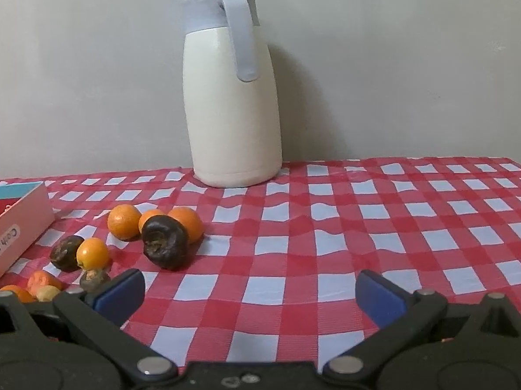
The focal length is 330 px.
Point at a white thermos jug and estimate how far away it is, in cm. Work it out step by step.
Position in the image: (231, 107)
Edge pixels: (183, 91), (274, 78)
Apparent span = sqrt((274 - 183)^2 + (91 - 78)^2) = 92 px
Real span: about 11.8 cm
Depth = focal length * real span / apparent span = 330 * 11.8 / 92 = 42.3 cm
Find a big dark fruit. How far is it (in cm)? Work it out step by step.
Position in the image: (166, 238)
Edge pixels: (164, 215), (164, 268)
Apparent span = 268 - 215 = 53 px
Real span: about 4.7 cm
Depth = focal length * real span / apparent span = 330 * 4.7 / 53 = 29.3 cm
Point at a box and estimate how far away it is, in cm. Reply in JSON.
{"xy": [5, 227], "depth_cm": 28.2}
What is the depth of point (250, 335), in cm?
20.0
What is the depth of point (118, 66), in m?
0.52
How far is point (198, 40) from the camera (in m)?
0.36
